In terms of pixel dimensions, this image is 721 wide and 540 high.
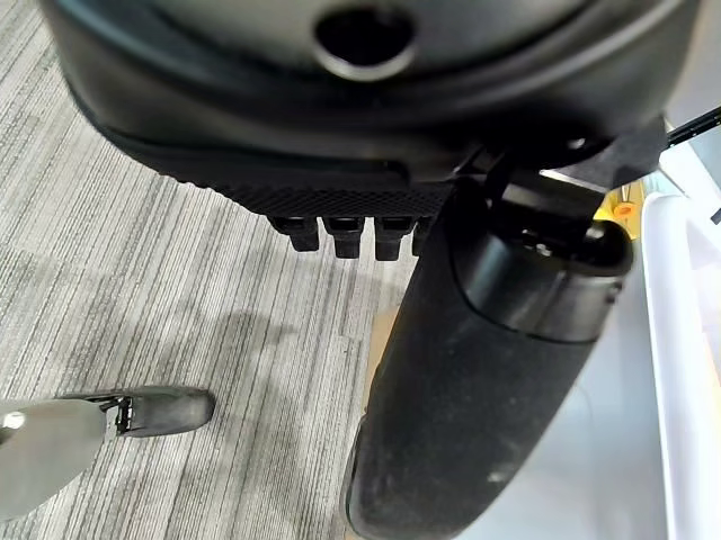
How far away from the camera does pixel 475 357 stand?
5.9cm

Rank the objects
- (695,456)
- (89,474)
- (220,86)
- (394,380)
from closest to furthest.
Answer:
(220,86), (394,380), (695,456), (89,474)

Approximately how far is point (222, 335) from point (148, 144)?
56.9cm

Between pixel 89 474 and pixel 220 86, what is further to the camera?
pixel 89 474

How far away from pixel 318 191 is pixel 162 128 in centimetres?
3.3

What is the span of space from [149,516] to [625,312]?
638 mm

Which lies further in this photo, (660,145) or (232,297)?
(232,297)

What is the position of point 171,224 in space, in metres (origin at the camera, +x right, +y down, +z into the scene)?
(-0.341, -0.103, 0.576)

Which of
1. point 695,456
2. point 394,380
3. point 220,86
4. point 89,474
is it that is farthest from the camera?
point 89,474

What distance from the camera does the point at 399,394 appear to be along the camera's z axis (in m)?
0.07

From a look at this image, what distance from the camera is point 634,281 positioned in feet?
0.82

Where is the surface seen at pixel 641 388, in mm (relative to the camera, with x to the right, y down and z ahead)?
(183, 71, 234)

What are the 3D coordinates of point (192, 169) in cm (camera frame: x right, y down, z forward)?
(-3.2, -2.0, 6.0)

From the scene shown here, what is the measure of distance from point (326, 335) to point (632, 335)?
0.49m

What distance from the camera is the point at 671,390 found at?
0.724 ft

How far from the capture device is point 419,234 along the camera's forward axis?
14.2 cm

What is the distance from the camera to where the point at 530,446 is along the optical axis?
69 mm

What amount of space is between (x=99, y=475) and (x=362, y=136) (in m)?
0.64

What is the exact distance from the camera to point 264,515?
542 millimetres

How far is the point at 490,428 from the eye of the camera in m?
0.07

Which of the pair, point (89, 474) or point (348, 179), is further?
point (89, 474)

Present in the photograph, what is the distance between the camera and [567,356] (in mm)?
59

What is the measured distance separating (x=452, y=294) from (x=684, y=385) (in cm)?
25.4
